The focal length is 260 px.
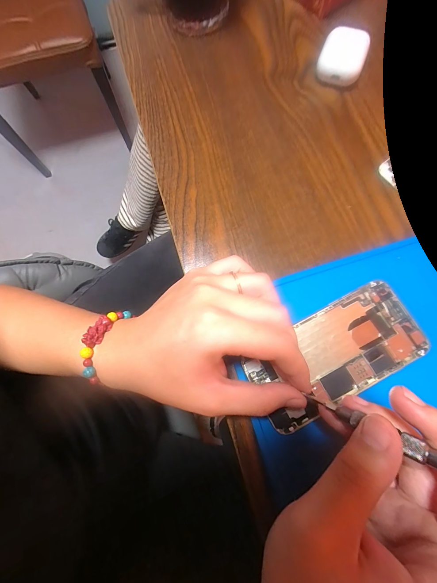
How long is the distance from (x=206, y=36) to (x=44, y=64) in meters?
0.819

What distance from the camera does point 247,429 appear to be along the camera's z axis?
0.645ft

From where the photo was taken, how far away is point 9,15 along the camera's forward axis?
0.871 metres

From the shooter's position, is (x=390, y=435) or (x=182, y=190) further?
(x=182, y=190)

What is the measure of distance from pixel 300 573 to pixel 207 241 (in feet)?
0.699

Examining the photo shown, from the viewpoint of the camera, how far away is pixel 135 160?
657 mm

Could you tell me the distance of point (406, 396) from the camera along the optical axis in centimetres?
12.9

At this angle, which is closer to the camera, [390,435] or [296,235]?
[390,435]

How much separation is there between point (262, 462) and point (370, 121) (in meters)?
0.328

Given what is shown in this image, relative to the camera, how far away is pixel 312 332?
0.208 meters

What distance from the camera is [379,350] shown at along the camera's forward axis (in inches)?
7.92

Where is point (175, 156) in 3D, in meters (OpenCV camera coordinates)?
(-0.043, -0.135, 0.258)

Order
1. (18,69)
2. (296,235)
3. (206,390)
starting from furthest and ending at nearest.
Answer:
(18,69) > (296,235) > (206,390)

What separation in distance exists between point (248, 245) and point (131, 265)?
1.063ft

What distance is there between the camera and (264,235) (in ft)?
0.768

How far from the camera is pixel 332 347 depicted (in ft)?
0.673

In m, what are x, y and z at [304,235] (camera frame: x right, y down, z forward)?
(0.078, -0.051, 0.234)

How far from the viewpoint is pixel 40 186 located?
118.4 centimetres

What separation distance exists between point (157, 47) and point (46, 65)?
78.7 cm

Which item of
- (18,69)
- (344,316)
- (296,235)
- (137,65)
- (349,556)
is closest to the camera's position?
(349,556)

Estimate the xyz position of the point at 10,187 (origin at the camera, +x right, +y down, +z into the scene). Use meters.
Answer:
(-0.953, -0.475, 1.188)

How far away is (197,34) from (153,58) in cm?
5.8

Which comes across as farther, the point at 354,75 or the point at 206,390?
the point at 354,75
